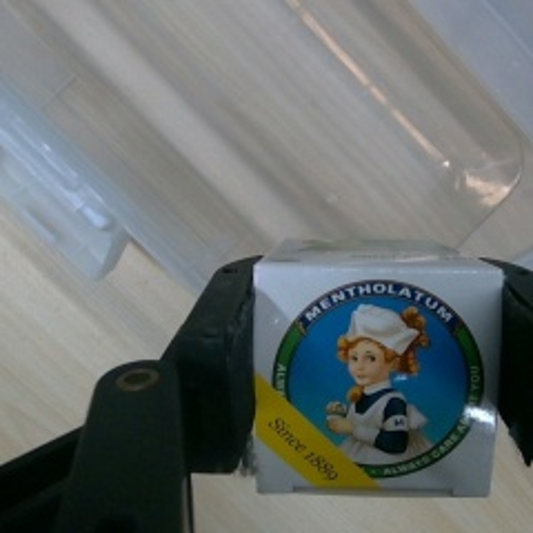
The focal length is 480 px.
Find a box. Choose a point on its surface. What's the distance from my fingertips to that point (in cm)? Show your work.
Where the fingertips would meet: pixel (366, 294), depth ≈ 11.2 cm
Box: pixel (378, 309), depth ≈ 8.4 cm
Forward = object depth - fingertip depth = 8.4 - 11.2 = -2.8 cm
Right of the fingertips ≈ 0.0 cm
Down from the fingertips ≈ 0.1 cm
Total distance = √(forward² + right² + down²) = √((-2.8)² + 0.0² + 0.1²) = 2.8 cm
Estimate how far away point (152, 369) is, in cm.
7.0
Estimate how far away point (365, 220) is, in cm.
27.6
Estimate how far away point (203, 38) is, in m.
0.261
